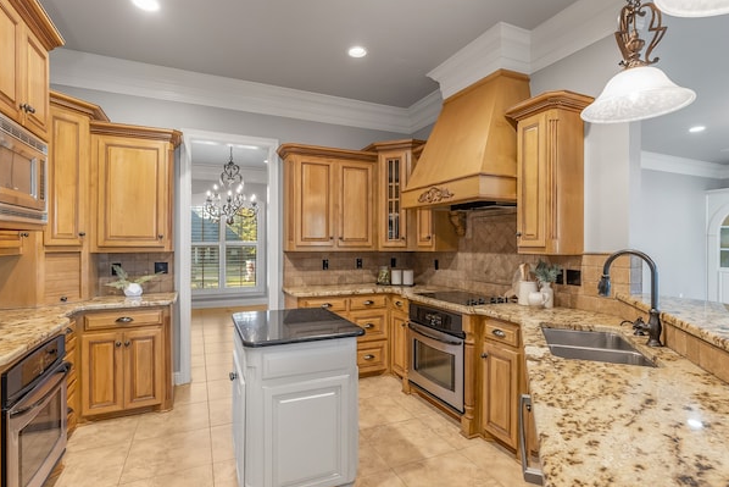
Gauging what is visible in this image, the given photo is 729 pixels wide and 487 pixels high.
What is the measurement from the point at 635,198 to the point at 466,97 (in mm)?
1630

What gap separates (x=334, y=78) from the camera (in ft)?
12.8

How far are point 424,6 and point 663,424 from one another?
2835 millimetres

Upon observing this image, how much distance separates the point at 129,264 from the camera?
3.60m

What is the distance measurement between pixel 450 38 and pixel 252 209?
18.8ft

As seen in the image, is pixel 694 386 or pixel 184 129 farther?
pixel 184 129

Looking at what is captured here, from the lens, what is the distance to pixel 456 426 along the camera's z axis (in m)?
2.92

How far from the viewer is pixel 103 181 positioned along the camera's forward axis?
10.5ft

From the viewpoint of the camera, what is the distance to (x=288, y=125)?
4301mm

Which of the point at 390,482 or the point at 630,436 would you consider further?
the point at 390,482

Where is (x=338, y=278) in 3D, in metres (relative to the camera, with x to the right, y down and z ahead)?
(-0.31, 0.42, 4.47)

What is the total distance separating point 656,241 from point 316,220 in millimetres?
5712

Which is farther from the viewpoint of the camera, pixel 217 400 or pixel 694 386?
pixel 217 400

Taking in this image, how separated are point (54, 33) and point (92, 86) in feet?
4.80

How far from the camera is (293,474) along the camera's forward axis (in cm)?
187

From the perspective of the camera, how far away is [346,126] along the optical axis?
458 centimetres

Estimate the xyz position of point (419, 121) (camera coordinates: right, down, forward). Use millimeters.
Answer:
(683, -1505, 4703)

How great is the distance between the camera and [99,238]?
3.19 m

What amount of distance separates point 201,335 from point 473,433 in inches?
176

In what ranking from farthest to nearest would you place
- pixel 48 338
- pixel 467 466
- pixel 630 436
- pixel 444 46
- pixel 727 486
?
1. pixel 444 46
2. pixel 467 466
3. pixel 48 338
4. pixel 630 436
5. pixel 727 486

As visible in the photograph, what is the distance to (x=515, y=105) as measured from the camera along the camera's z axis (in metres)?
3.03

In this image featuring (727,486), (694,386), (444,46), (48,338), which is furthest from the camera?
(444,46)

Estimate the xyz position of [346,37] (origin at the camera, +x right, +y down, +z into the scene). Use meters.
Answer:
(-0.15, -1.71, 3.16)
